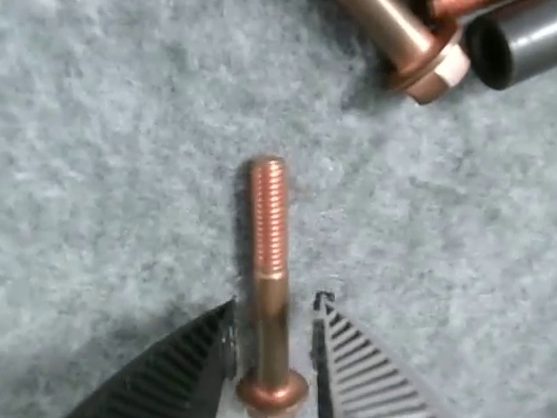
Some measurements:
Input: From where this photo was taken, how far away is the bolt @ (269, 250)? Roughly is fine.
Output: 12 cm
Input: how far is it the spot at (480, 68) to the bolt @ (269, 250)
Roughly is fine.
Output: 7 cm
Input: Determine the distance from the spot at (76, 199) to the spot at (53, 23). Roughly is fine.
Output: 4 cm
